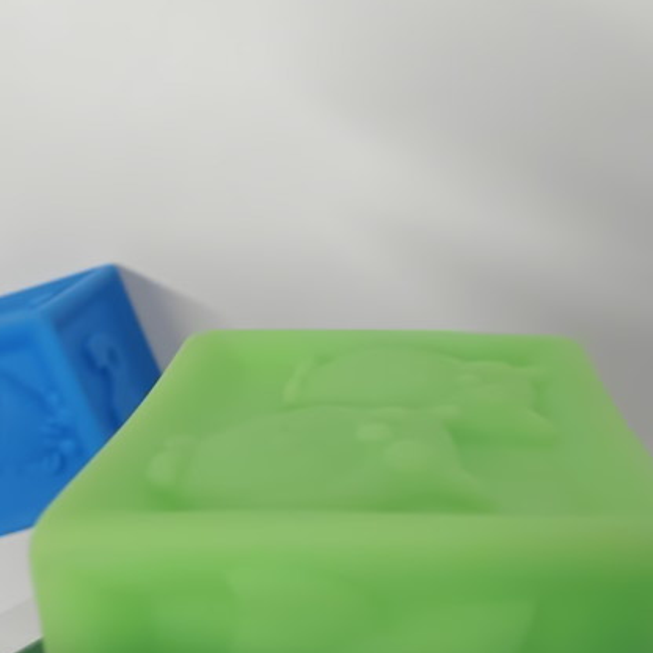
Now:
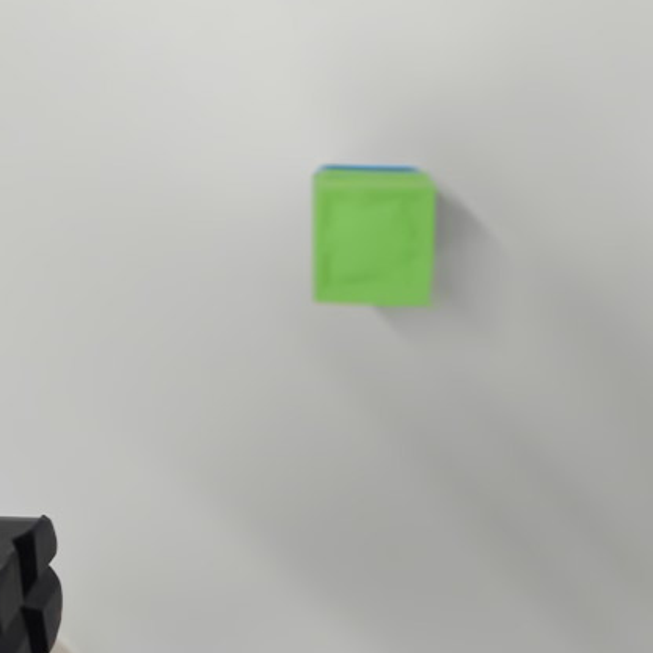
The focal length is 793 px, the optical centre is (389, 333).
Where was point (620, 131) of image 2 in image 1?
[450, 74]
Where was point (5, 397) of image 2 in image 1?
out of view
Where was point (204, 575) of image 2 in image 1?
out of view
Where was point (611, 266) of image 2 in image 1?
[526, 320]
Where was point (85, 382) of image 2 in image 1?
out of view
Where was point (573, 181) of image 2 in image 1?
[399, 195]
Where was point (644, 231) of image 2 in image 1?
[563, 241]
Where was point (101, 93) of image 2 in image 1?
out of view
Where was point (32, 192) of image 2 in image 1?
out of view
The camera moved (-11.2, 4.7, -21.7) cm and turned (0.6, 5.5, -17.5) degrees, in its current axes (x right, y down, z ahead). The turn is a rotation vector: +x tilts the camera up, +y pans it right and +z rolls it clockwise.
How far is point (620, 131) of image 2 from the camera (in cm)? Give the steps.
Same point in image 1: (450, 74)
Lens distortion: small
Corrected for the turn = (450, 74) rotated by (-0.6, -5.5, 17.5) degrees = (448, 103)
Disparity in x = 448 - 620 = -172 px
Pixels from centre = 448 - 389 = 59 px
Depth = (focal length · move right - pixels from centre · move ahead) / disparity = (793 · (-11.2) - 59 · (-21.7)) / (-172) = (-8881.6 - (-1280.3)) / (-172) = -7601.3 / (-172) = 44.2 cm
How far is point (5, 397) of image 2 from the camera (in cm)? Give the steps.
Same point in image 1: out of view, so can't triangulate
Estimated depth ≈ 48.1 cm
